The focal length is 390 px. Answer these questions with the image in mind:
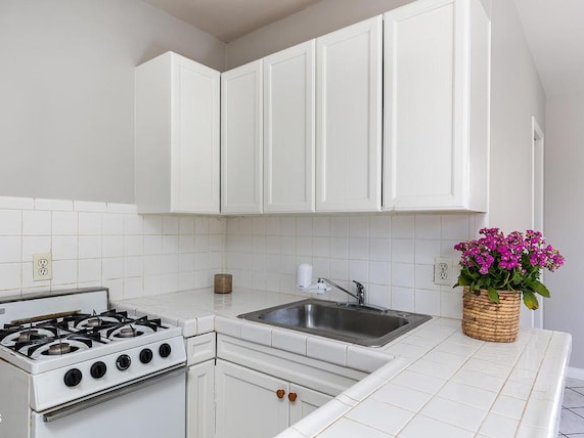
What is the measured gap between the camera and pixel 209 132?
2.17 meters

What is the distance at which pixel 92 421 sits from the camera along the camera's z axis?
4.38ft

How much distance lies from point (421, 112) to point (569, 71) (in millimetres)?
2480

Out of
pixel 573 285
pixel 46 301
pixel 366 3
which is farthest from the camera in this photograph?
pixel 573 285

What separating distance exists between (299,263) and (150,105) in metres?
1.21

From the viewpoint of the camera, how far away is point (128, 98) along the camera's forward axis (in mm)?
2129

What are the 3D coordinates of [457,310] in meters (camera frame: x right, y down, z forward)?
(0.75, 0.41, 1.76)

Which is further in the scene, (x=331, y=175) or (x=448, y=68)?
(x=331, y=175)

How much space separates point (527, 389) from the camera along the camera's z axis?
102 centimetres

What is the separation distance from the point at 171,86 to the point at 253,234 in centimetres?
103

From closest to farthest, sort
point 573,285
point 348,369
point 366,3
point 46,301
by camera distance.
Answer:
point 348,369 < point 46,301 < point 366,3 < point 573,285

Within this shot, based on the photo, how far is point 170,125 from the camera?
1977 mm

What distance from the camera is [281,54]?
195cm

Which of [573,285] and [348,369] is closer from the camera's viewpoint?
[348,369]

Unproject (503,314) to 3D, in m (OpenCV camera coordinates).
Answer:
(0.76, 0.34, 1.39)

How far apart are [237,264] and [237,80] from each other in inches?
46.3

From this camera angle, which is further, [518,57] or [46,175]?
[518,57]

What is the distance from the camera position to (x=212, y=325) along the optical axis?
1.76m

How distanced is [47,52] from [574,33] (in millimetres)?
3122

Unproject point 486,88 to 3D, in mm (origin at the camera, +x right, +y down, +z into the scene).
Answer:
(831, -558, 1667)

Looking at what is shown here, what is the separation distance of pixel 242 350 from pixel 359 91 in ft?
4.06

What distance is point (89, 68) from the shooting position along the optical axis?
1.96m

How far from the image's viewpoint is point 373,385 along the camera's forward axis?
1.03 m
